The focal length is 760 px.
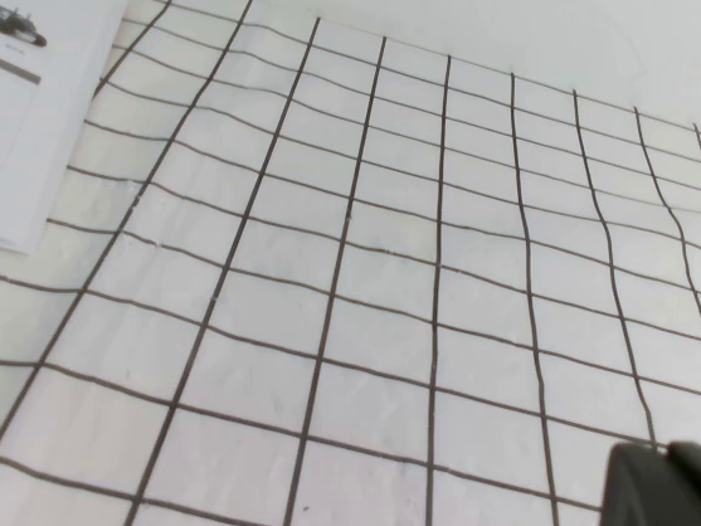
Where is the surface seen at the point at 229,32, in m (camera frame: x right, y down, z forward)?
(-0.075, -0.144, 0.485)

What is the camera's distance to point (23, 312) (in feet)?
0.952

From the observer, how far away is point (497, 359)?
33.9cm

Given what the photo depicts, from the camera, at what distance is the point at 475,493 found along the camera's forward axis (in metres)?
0.284

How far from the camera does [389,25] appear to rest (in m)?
0.533

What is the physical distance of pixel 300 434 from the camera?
0.928 feet

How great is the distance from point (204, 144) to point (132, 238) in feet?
0.271

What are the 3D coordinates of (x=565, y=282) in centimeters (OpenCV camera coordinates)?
(11.0, 1.0, 39.0)

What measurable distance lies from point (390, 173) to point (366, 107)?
63mm

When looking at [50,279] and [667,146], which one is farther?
[667,146]

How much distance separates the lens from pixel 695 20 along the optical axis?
516mm

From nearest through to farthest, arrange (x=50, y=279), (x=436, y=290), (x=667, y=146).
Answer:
(x=50, y=279)
(x=436, y=290)
(x=667, y=146)

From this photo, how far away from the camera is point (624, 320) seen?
38.1cm

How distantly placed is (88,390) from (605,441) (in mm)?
209

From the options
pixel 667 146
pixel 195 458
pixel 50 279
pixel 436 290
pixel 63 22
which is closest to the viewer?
pixel 195 458

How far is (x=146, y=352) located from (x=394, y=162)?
0.194 meters

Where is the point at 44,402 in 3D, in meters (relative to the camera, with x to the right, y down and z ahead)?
(-0.106, 0.048, 0.265)

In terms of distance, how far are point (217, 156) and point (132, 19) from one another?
134 mm

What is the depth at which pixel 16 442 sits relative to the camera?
25.2 centimetres

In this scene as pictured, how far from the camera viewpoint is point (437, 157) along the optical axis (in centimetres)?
44.6

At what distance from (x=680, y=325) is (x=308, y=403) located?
20.9 centimetres

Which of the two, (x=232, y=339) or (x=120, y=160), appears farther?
(x=120, y=160)
